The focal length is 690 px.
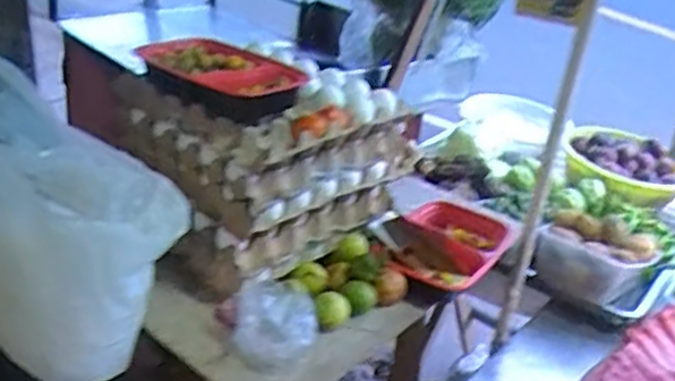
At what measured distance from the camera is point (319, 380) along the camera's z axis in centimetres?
77.9

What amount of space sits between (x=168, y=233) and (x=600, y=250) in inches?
29.69

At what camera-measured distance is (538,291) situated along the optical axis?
1187 millimetres

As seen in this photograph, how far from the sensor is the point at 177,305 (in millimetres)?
855

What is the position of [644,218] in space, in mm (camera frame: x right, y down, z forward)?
(597, 54, 1337)

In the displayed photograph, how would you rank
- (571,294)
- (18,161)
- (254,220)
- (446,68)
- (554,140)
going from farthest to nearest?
1. (446,68)
2. (571,294)
3. (554,140)
4. (254,220)
5. (18,161)

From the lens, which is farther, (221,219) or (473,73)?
(473,73)

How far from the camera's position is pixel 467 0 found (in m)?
1.510

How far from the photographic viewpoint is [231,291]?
850 millimetres

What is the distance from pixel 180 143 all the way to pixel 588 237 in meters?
0.733

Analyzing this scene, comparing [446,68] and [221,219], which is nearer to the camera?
[221,219]

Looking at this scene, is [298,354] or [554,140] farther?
[554,140]

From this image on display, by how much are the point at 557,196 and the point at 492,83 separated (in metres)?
0.454

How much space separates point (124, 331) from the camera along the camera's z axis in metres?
0.723

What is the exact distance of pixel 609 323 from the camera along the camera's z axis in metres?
1.133

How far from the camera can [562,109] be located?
93.4 cm

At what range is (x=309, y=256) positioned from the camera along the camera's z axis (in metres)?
0.927

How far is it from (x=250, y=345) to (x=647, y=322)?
667 millimetres

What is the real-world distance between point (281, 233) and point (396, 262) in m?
0.153

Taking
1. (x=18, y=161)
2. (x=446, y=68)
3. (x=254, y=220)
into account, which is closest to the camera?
(x=18, y=161)

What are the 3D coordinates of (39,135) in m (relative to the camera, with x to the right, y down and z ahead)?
(-0.312, -0.057, 0.720)

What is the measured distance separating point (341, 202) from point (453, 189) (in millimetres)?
339

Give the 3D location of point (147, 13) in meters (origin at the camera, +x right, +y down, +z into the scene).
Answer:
(-0.646, -0.604, 2.344)
